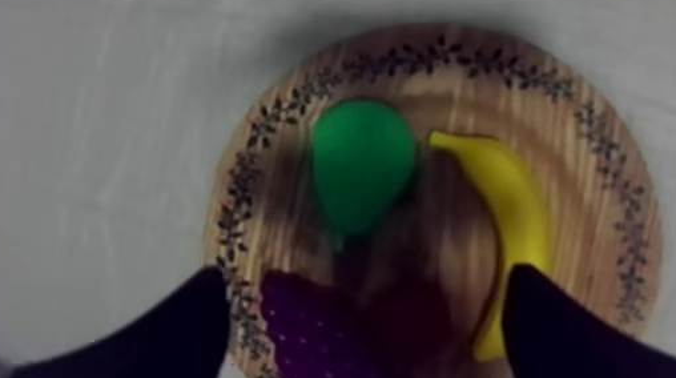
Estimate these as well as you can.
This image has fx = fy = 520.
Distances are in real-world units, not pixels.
distance from point (477, 285) to point (429, 17) is roughly 7.1 in
The range from the camera to point (59, 262) is 15.4 in.
In camera coordinates, point (387, 321) has a depth of 12.5 in.
In camera coordinates, point (477, 285) has a depth of 12.9 in.
